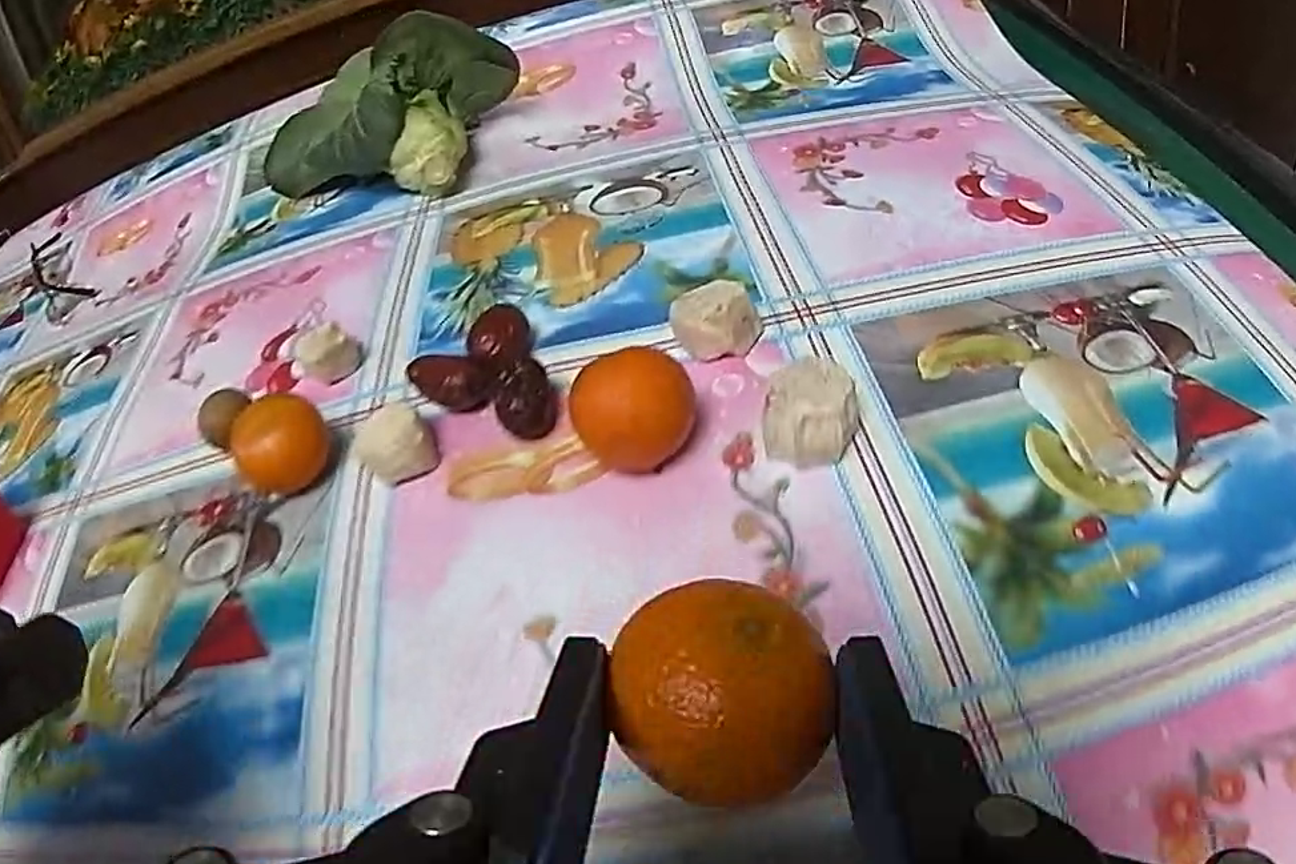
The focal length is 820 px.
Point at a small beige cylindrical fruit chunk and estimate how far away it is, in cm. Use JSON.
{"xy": [810, 405], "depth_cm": 20.1}
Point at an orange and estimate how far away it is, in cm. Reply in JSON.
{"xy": [722, 694], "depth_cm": 10.7}
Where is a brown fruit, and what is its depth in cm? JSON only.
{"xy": [456, 381], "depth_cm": 23.2}
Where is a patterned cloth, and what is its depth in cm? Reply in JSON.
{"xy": [1143, 531], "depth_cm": 17.8}
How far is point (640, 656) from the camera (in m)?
0.112
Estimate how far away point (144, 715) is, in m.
0.176
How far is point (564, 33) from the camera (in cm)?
41.9
